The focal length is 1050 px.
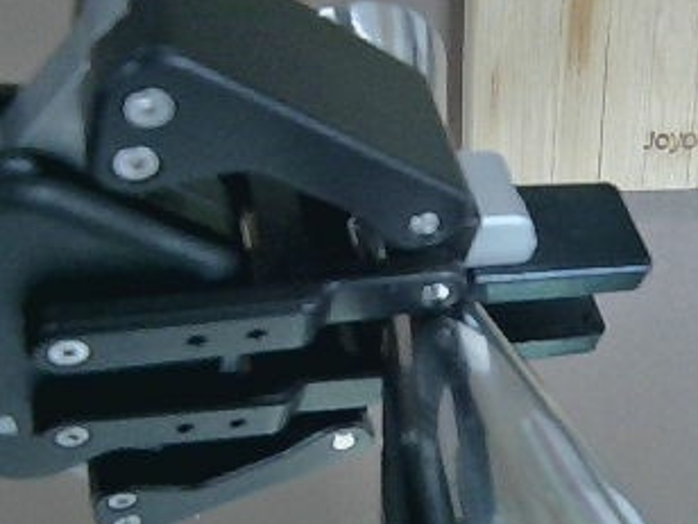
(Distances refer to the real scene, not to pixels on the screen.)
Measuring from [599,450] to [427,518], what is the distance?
0.44 metres

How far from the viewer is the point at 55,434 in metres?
0.16

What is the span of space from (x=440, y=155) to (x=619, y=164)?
0.36 m

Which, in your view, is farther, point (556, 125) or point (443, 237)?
point (556, 125)

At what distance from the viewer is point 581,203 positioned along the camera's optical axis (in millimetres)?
185

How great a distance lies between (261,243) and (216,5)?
4.0 centimetres

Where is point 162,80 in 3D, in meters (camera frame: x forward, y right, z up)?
(0.120, -0.021, 0.020)

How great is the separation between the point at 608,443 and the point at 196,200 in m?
0.44

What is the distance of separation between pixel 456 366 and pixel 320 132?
42 mm

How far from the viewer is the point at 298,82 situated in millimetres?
135

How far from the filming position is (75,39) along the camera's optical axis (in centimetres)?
12.8

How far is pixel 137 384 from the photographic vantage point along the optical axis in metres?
0.17

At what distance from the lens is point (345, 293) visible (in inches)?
6.21

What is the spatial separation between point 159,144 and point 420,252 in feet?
0.15

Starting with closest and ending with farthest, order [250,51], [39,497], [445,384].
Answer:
[250,51]
[445,384]
[39,497]

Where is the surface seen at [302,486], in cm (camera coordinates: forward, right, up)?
(54.1, -2.4, -11.6)

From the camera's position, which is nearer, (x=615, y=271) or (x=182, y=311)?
(x=182, y=311)

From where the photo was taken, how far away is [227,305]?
0.493 feet

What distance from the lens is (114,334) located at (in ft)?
0.48

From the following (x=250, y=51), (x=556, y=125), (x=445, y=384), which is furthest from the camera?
(x=556, y=125)

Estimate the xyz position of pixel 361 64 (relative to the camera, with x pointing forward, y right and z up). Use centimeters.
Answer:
(15.3, 0.2, 2.8)

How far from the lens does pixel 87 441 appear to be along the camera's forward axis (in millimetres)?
166

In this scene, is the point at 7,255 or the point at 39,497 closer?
the point at 7,255
